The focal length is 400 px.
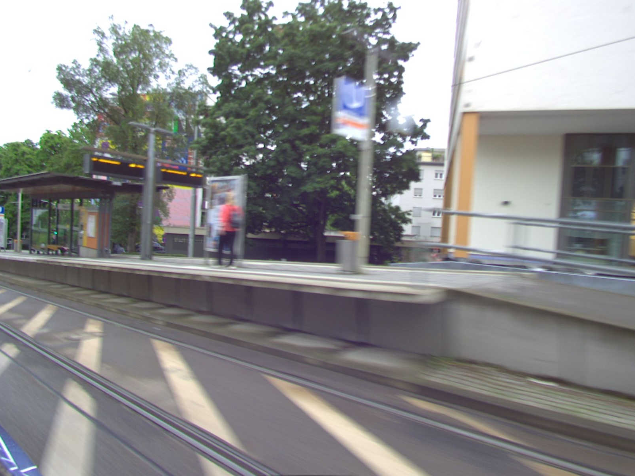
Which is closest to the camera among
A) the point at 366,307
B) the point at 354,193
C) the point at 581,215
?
the point at 366,307

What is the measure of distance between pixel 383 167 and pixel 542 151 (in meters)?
7.37

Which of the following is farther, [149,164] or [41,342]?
[149,164]

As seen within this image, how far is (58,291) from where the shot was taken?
1359 centimetres

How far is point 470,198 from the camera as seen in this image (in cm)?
1437

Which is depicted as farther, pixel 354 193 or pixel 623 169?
pixel 354 193

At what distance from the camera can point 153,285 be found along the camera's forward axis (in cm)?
1051

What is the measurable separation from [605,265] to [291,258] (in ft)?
72.6

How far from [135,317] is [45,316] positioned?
3619mm

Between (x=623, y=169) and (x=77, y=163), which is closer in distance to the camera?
(x=623, y=169)

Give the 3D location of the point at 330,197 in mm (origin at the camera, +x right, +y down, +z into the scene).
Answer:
(657, -1964, 19795)

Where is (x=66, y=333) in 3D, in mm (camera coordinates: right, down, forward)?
(-5718, 2123, 8948)

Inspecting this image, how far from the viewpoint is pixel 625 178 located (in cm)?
1562

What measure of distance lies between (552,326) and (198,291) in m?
6.52

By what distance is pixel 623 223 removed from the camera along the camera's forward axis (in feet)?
52.8

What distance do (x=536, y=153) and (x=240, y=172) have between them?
14725 millimetres

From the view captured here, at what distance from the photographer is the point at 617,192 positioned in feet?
51.7

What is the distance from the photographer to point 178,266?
3303cm

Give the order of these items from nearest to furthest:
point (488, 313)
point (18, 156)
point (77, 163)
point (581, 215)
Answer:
1. point (488, 313)
2. point (581, 215)
3. point (77, 163)
4. point (18, 156)

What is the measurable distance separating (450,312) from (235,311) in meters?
3.48

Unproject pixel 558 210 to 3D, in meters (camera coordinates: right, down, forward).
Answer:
(9.78, -1.08, 16.26)

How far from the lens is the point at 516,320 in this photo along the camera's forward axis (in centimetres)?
462

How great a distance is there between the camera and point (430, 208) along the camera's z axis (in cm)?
5672
